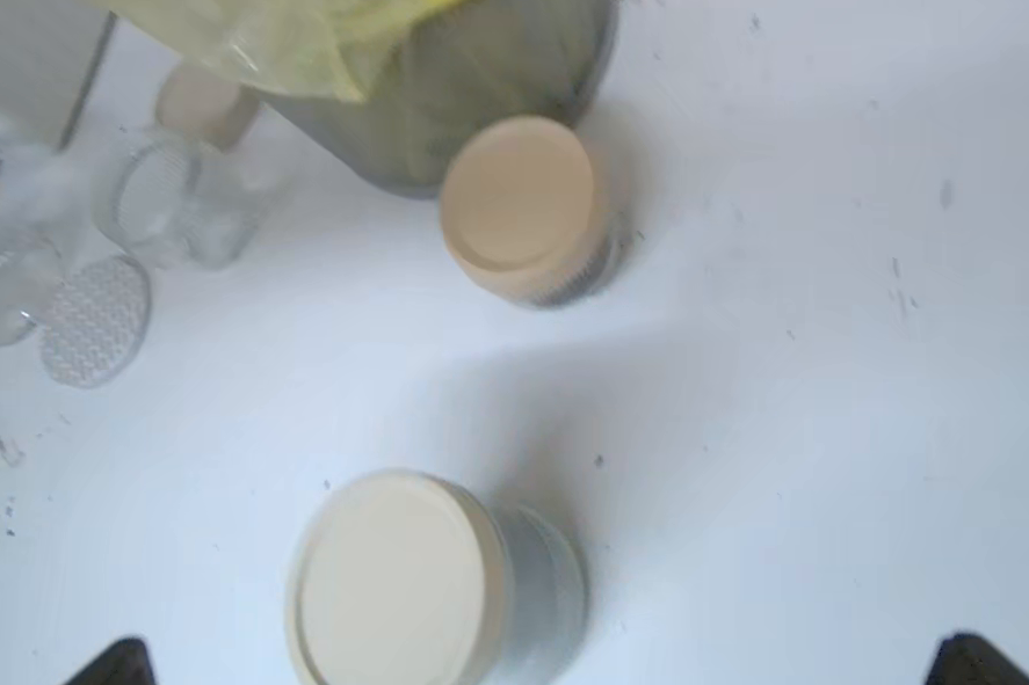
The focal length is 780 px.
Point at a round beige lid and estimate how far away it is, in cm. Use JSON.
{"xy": [397, 589], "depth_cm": 27.7}
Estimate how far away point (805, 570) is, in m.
0.34
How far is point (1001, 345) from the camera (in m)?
0.35
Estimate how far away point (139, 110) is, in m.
0.61
